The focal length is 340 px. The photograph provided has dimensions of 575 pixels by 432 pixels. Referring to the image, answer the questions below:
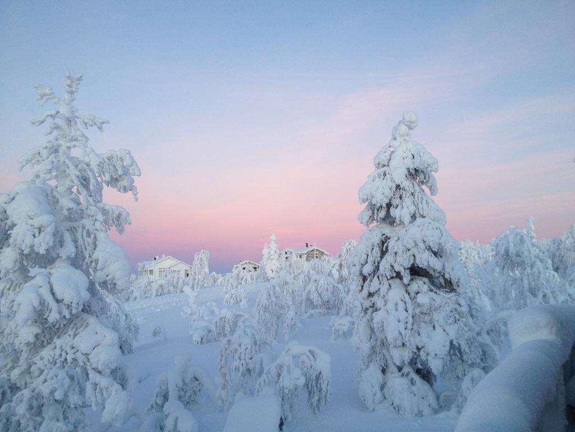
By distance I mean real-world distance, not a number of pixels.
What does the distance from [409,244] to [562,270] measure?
31573 millimetres

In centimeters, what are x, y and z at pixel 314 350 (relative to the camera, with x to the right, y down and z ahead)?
(81, 410, 1050)

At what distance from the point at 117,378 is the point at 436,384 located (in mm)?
12656

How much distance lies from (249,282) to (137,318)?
2638 centimetres

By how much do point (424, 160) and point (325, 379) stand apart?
7.23m

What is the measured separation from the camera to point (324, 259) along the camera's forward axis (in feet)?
164

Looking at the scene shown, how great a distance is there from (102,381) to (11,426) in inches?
75.2

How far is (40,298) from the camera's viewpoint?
21.3 ft

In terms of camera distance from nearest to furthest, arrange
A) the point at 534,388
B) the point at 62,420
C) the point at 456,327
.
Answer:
the point at 534,388 → the point at 62,420 → the point at 456,327

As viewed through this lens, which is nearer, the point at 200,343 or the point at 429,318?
the point at 429,318

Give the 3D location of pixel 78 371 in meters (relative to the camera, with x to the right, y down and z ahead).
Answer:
(-4.22, 3.14, 6.97)

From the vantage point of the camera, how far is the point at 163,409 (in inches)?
360

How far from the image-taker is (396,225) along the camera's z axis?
11.5 metres

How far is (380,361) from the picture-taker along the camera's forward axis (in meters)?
11.1

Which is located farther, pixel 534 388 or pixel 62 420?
pixel 62 420

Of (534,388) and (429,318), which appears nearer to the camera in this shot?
(534,388)

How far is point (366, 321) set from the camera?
11.3 meters

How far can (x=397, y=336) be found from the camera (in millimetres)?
10070

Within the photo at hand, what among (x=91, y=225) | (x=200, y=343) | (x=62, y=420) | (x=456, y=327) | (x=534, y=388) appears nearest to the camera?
(x=534, y=388)

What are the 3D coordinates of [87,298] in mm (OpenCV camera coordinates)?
(-4011, 1659, 6898)

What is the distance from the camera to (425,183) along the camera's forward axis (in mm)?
11180

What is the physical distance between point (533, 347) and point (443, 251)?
32.1ft

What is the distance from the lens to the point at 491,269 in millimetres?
28094
